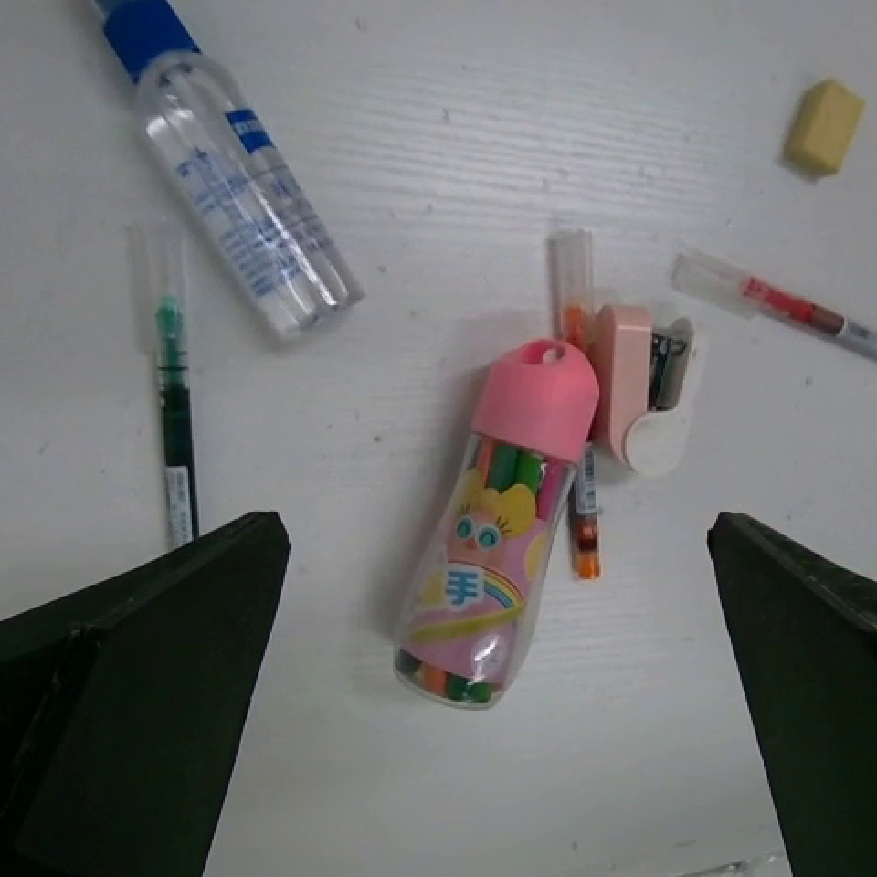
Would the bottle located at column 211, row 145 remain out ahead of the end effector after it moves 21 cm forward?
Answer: no
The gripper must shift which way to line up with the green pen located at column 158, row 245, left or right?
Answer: left
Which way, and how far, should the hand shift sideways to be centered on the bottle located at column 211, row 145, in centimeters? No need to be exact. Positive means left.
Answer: 9
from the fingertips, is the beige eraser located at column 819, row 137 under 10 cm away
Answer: no
